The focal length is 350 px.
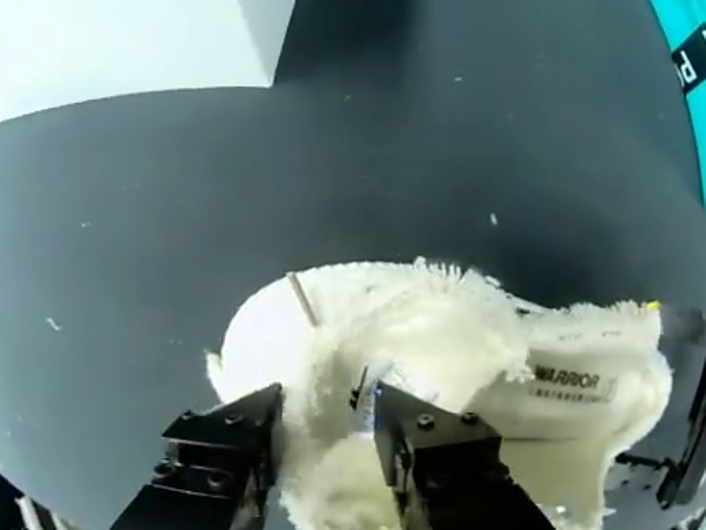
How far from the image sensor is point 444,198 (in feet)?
0.626

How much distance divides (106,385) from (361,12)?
0.989 feet

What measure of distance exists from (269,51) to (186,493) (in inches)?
7.94

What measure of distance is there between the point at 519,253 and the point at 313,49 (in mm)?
179

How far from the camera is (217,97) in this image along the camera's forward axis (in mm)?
180

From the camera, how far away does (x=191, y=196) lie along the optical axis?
0.178 metres

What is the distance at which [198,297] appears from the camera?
0.584ft

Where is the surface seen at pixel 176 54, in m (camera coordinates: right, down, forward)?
(-0.086, -0.106, 0.133)

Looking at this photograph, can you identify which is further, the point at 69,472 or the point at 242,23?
the point at 69,472

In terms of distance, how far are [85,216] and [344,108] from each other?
0.586 ft

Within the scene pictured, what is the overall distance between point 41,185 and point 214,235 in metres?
0.154

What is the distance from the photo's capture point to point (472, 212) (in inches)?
7.56

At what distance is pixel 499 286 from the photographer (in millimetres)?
193

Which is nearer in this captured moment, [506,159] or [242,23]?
[242,23]

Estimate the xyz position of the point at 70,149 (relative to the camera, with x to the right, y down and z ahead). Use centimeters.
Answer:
(-19.5, -8.2, 17.0)

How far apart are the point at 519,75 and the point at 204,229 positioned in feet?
0.760

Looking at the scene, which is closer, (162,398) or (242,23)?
(242,23)

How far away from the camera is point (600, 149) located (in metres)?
0.200

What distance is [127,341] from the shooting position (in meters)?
0.174

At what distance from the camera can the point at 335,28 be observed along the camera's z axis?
0.187 meters

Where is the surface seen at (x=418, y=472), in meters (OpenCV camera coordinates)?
(0.016, 0.048, 0.069)
